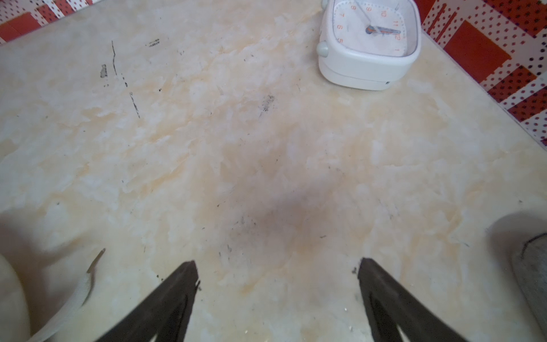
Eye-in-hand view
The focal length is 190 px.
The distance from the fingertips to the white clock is 19.0 centimetres.
